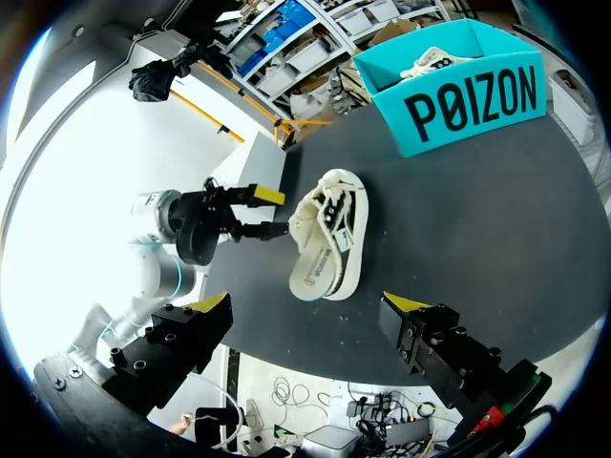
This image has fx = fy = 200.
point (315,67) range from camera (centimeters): 162
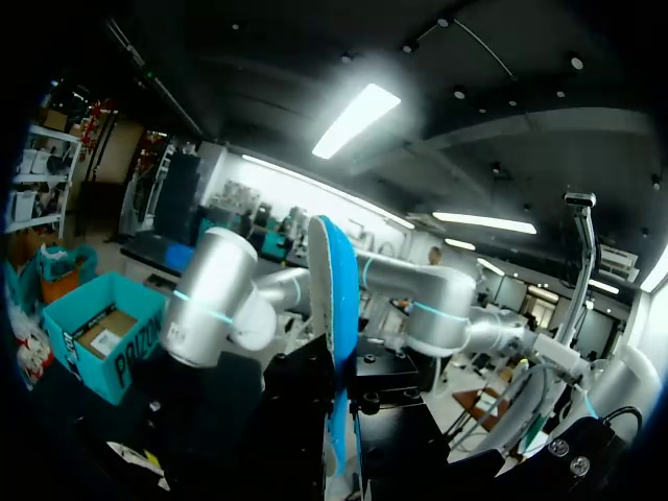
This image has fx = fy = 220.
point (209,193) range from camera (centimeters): 505
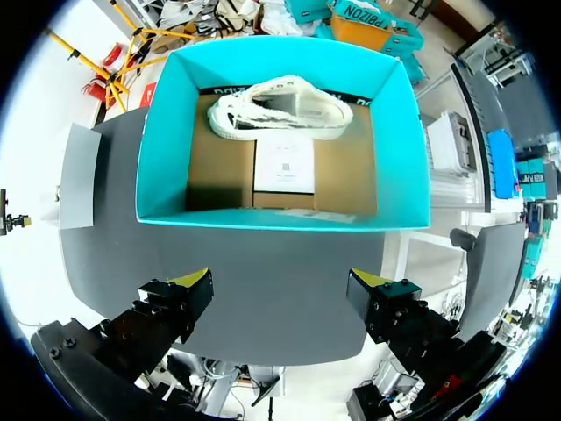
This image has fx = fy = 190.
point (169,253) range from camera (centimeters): 35
